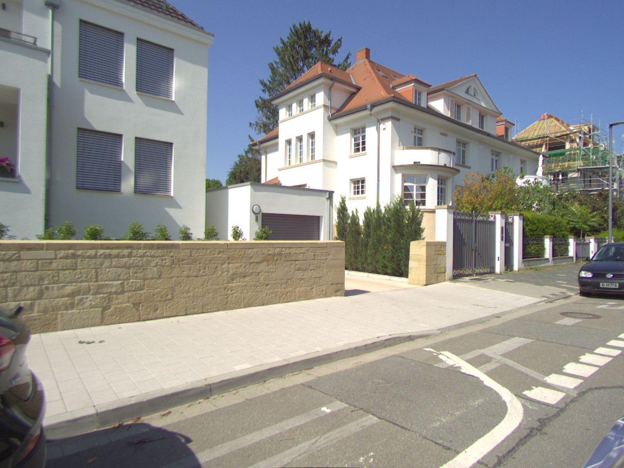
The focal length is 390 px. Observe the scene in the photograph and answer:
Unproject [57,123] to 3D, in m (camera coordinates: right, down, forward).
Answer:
(-6.90, -2.89, 10.64)

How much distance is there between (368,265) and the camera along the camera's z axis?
1386 centimetres

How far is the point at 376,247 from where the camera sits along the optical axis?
13.3 meters

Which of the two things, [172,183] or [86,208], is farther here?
[172,183]

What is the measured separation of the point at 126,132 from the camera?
38.5 feet

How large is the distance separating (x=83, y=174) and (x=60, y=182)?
64cm

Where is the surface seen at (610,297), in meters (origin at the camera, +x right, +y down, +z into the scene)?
(7.82, 1.60, 10.00)

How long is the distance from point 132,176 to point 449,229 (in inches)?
389

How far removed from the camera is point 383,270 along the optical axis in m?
13.0

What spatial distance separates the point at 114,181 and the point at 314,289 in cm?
719

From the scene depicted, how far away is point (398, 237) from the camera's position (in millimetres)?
12631

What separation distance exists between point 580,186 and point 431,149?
2426cm

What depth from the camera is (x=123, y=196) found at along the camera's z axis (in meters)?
11.7

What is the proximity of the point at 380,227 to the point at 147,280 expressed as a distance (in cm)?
874

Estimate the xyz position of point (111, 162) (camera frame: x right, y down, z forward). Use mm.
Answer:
(-5934, -2046, 11590)

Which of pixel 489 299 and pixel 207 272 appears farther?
pixel 489 299

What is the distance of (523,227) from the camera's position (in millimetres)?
15404

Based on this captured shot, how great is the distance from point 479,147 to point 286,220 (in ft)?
61.7

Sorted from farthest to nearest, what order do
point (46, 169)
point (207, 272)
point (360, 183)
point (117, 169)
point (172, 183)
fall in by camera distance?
point (360, 183) → point (172, 183) → point (117, 169) → point (46, 169) → point (207, 272)

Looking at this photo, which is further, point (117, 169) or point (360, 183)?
point (360, 183)

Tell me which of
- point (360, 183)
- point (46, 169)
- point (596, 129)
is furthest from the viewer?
point (596, 129)

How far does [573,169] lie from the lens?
1506 inches

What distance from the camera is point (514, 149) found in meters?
30.2
